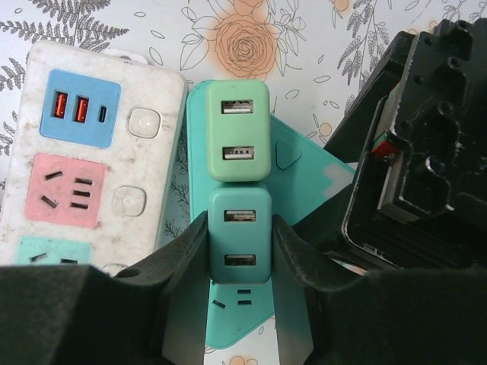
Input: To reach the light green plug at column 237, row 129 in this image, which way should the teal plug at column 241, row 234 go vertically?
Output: up
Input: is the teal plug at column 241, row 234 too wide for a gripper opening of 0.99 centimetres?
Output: yes
